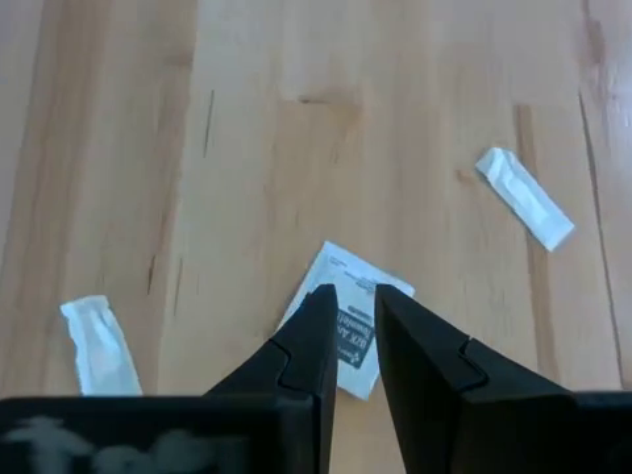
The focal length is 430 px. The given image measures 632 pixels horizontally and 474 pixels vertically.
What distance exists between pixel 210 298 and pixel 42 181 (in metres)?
0.094

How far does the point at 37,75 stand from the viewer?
0.209 meters

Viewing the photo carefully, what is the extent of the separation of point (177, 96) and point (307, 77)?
0.222 ft

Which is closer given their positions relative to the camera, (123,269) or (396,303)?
(396,303)

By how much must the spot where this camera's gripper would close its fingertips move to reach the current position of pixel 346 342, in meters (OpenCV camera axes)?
(0.001, 0.030, 0.087)

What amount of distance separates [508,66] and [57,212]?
9.85 inches

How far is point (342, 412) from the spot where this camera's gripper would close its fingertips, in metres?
0.100

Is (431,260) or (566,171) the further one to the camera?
(566,171)

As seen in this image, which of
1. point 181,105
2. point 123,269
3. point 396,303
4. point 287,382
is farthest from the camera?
point 181,105

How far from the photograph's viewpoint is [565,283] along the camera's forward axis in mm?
217

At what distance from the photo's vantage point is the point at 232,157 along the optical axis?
0.211 m

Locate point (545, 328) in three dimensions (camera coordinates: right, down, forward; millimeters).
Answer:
(114, 45, 210)

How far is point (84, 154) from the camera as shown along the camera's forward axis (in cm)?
20.3

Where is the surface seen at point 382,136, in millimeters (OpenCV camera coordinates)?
(35, -53, 224)

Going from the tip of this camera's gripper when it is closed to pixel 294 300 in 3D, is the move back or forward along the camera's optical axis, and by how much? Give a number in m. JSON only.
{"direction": "forward", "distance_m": 0.089}

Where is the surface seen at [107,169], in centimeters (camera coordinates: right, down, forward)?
(-9.8, -3.2, 20.2)

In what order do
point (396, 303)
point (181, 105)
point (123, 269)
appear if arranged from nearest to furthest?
point (396, 303), point (123, 269), point (181, 105)

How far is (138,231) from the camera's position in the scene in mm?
197

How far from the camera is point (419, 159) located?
224mm

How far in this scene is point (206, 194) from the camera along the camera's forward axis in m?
0.205

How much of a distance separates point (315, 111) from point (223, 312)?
111 mm

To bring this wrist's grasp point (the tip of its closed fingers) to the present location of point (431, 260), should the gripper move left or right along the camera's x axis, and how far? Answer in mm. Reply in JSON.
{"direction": "right", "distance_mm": 44}

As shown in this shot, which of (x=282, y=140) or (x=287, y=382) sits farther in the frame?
(x=282, y=140)

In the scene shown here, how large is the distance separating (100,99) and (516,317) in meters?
0.231

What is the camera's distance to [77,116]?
206 millimetres

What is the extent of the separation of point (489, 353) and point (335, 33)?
0.700 ft

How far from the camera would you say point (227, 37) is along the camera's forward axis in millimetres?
227
